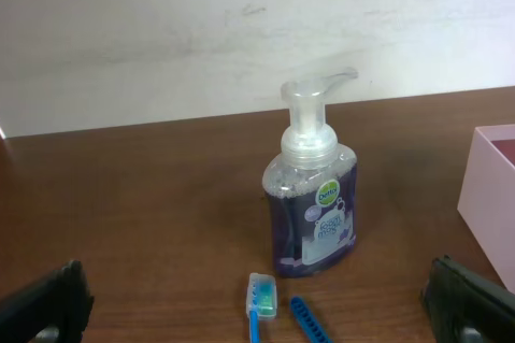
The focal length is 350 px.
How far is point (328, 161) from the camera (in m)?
0.257
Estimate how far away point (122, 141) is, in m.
0.597
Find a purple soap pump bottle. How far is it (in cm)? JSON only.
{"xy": [310, 174], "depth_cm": 25.4}
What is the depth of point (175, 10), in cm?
55.3
